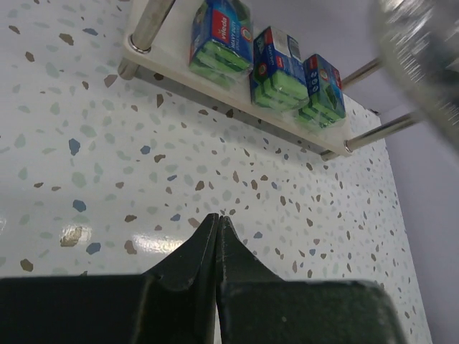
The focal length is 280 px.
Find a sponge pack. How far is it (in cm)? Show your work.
Pixel: (277, 82)
Edges: (270, 26), (282, 110)
Span in the image = √((282 - 270)² + (110 - 26)²) = 85 px
True span ≈ 13.4 cm
Distance = focal length · true span / span in the image = 280 · 13.4 / 85 = 44.1 cm
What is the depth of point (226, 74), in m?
0.397
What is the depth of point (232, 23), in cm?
39.2
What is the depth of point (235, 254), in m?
0.091
